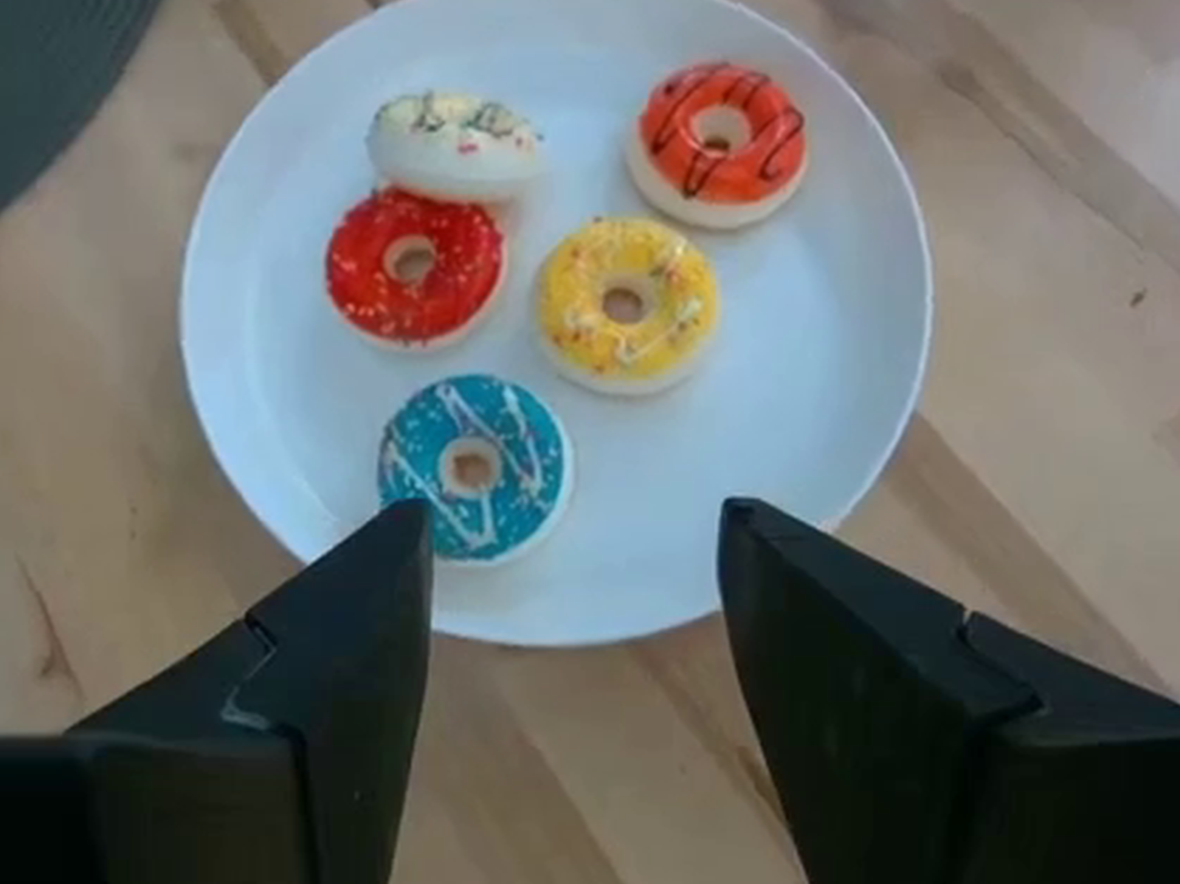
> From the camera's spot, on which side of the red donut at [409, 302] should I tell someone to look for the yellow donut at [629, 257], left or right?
Right.
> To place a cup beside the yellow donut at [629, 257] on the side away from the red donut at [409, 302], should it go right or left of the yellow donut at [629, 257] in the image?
Right.
